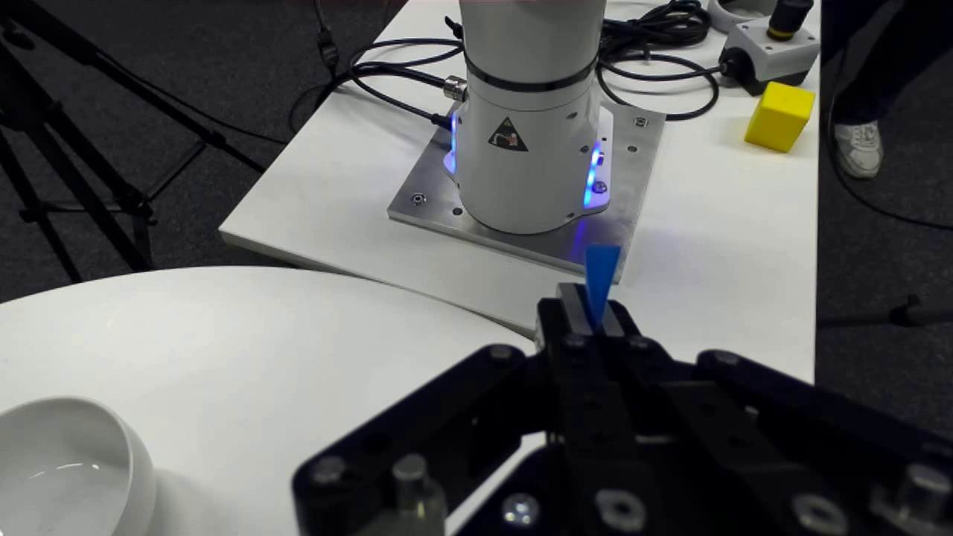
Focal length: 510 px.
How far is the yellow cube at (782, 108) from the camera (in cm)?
54.2
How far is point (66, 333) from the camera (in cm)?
49.4
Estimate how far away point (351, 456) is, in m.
0.089
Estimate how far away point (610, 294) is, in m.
0.489
